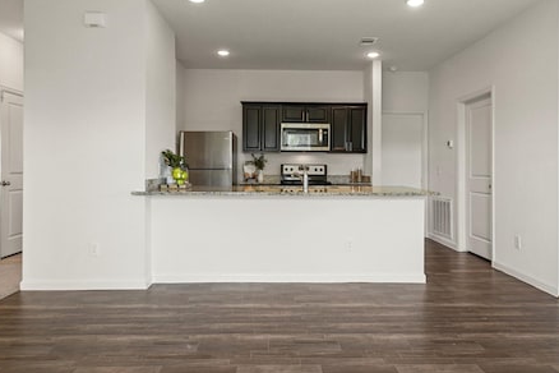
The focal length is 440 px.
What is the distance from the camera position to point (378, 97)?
20.8 ft

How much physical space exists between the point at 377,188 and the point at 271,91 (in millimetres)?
2843

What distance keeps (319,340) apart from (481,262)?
316 cm

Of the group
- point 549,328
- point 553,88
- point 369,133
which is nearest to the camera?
point 549,328

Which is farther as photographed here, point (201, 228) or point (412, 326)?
point (201, 228)

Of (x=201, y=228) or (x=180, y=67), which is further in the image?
(x=180, y=67)

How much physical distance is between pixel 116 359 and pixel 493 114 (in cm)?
444

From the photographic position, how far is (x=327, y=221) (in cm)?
444

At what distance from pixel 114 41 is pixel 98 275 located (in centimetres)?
214

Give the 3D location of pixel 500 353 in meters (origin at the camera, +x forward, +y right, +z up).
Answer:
(2.73, 1.35, -1.01)

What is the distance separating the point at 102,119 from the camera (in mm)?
4016

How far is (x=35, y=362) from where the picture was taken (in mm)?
2671

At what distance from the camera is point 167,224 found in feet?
14.4

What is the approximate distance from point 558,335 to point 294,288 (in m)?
2.12

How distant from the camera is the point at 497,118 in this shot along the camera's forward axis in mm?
4819

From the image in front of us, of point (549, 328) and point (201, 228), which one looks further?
point (201, 228)

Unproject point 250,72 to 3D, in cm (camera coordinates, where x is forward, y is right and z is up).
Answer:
(692, -46, 183)

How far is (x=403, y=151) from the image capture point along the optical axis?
23.3 feet

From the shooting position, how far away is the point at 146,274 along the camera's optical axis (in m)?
4.20

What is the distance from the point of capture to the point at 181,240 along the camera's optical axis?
440 centimetres

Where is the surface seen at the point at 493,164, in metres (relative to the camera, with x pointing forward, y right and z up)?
(4.91, 2.42, 0.26)

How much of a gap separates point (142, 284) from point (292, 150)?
3.23 m

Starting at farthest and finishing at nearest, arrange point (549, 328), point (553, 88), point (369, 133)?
point (369, 133) > point (553, 88) > point (549, 328)
